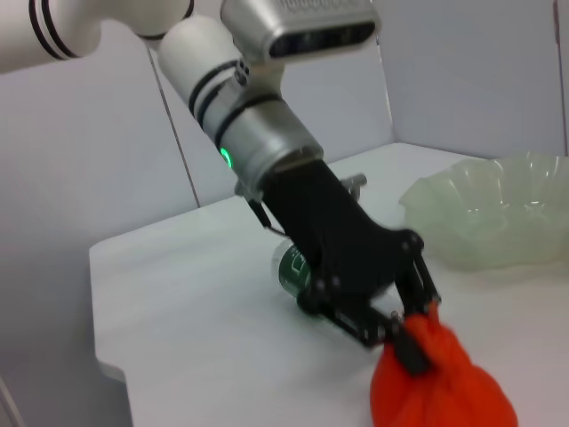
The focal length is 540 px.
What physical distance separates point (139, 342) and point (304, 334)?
0.18 metres

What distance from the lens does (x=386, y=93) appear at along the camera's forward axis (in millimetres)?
1032

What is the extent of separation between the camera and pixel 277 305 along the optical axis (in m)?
0.55

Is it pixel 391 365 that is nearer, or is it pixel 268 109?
pixel 391 365

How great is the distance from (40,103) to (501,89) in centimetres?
68.3

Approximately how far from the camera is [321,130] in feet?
3.32

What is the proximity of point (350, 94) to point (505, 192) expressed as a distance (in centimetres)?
44.9

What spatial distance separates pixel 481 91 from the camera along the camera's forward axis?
0.80 m

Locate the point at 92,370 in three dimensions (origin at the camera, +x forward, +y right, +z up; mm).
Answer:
(957, -349, -274)

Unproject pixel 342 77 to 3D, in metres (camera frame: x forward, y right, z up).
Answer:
(0.996, 0.096, 0.253)

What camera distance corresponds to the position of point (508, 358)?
0.40m

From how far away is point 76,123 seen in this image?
2.816 ft

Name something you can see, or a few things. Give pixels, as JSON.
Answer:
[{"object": "orange", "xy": [441, 383]}]

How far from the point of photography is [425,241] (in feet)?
1.86

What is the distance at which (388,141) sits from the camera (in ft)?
3.48

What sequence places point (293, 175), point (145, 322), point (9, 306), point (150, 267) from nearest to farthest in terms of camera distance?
point (293, 175)
point (145, 322)
point (150, 267)
point (9, 306)

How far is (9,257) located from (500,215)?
73.4 centimetres

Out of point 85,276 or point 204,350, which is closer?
point 204,350
